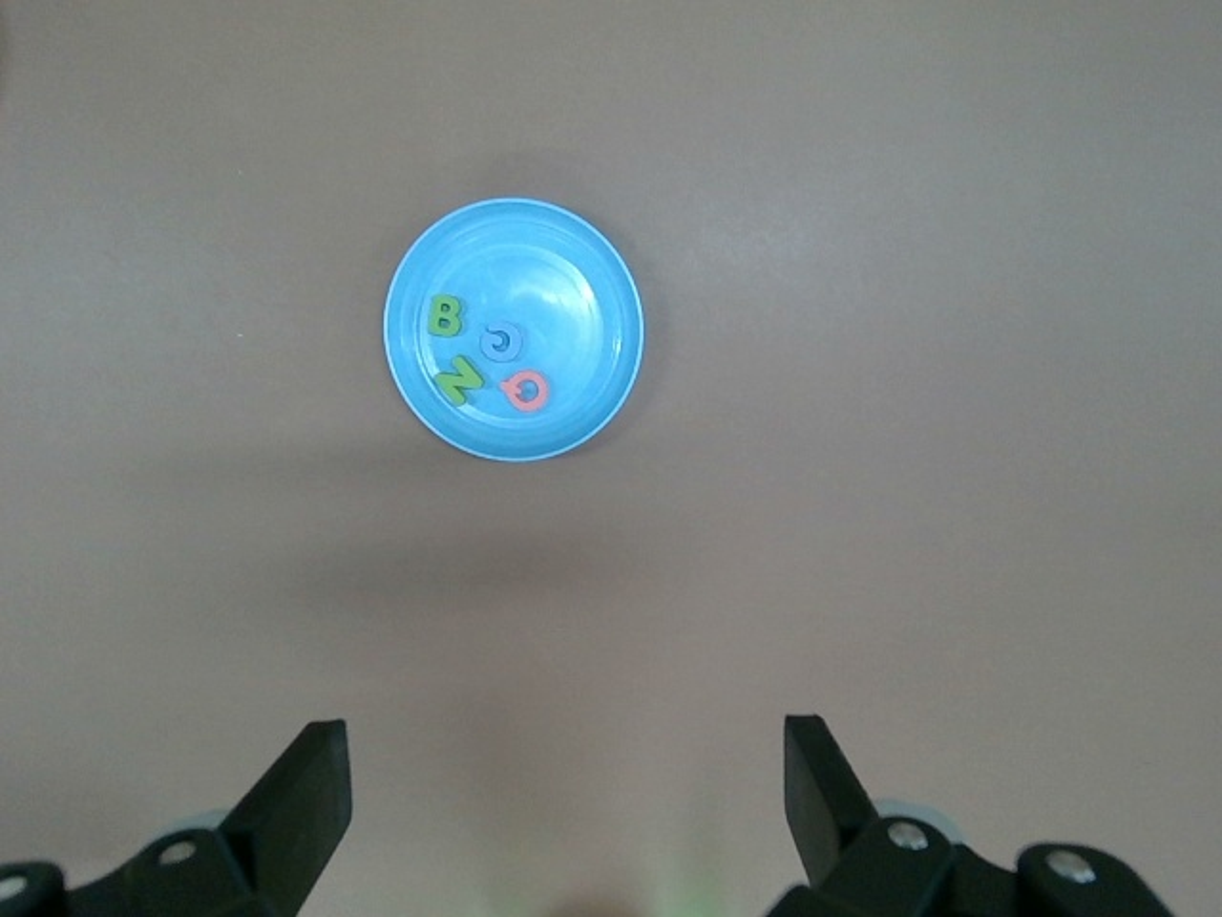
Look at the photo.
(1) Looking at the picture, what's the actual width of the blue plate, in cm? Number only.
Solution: 19.9
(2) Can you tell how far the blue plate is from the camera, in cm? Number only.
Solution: 58.2
